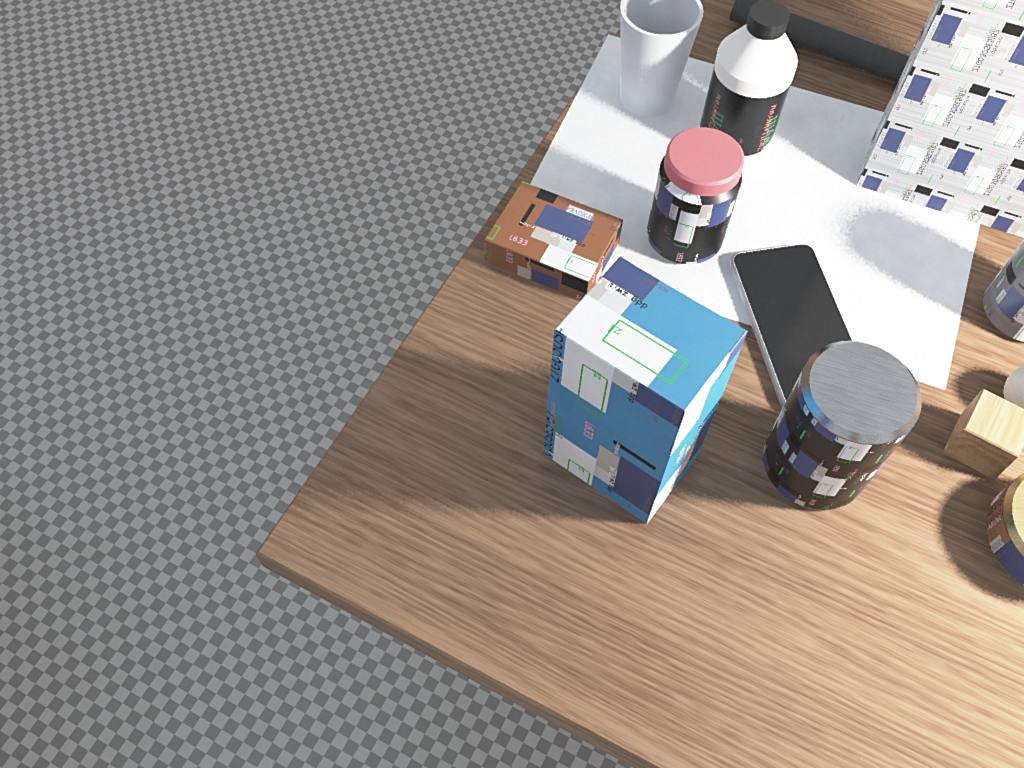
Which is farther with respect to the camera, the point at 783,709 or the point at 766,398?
the point at 766,398

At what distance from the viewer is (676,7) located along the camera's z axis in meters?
0.823

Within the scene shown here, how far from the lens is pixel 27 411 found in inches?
58.24

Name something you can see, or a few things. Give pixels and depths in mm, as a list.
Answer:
- jar (695, 195): 716 mm
- box (636, 386): 547 mm

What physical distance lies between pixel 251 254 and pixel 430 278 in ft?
1.000

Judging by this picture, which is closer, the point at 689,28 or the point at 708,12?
the point at 689,28

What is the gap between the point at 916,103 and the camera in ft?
2.432

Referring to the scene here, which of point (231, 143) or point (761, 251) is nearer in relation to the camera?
point (761, 251)

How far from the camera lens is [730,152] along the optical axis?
0.716 meters

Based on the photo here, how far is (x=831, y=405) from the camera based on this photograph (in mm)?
596

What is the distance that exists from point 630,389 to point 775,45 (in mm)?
351

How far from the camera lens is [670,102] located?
863 millimetres

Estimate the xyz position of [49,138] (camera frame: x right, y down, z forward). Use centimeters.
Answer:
(-83.3, -44.2, 175.9)

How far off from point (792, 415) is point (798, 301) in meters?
0.163

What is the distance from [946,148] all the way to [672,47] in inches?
9.02

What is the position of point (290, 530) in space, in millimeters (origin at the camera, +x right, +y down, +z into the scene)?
(-152, 100, 668)

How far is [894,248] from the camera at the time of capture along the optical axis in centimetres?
79.7

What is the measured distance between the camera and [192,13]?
6.333ft
